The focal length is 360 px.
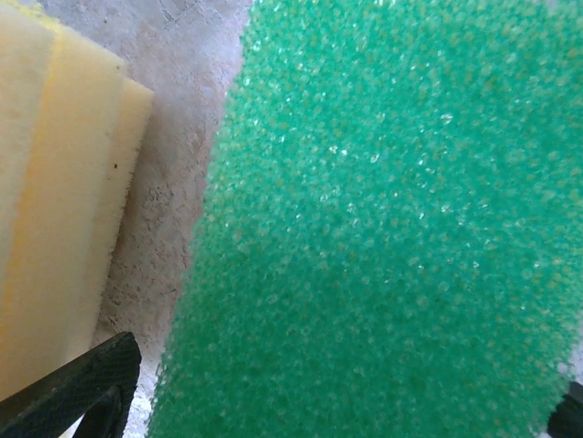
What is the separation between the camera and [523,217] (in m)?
0.091

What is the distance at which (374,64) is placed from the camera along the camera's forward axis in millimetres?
96

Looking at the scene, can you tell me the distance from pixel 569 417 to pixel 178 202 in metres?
0.105

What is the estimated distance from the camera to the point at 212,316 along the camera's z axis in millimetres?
104

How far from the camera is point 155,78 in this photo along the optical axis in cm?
10.9

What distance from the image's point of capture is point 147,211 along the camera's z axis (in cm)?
11.3

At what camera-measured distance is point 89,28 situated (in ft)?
0.367

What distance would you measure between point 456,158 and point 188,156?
7.6 centimetres

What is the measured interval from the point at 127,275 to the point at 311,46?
90 mm

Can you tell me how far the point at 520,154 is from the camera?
9.1 centimetres

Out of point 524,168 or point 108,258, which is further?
point 108,258

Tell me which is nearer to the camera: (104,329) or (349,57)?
(349,57)

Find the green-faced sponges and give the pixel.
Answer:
(393,228)

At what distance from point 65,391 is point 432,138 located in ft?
0.326

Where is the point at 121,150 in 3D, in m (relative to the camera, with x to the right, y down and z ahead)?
(-0.049, -0.020, 0.103)

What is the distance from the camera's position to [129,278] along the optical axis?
0.115m

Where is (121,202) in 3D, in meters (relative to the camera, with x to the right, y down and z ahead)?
(-0.053, -0.005, 0.112)

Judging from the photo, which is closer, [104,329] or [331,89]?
[331,89]
